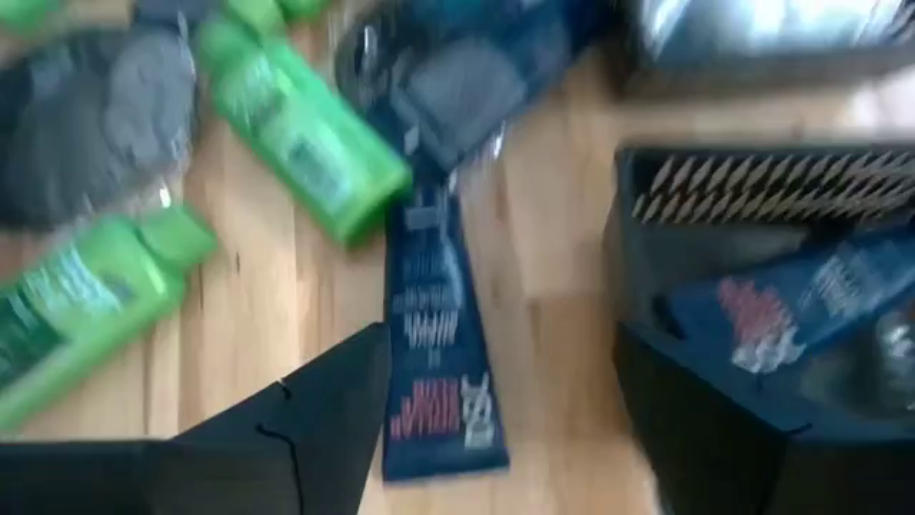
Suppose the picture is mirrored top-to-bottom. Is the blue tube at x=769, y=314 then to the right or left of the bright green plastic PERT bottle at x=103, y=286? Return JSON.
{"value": "right"}
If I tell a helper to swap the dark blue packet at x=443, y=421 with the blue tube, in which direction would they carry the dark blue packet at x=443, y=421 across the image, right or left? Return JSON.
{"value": "right"}
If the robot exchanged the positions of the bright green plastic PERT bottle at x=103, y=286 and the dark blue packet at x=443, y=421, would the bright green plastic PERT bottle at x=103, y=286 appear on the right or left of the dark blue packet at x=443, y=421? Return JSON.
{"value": "right"}
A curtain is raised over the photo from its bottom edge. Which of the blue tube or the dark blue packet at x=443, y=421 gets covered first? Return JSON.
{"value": "the dark blue packet"}
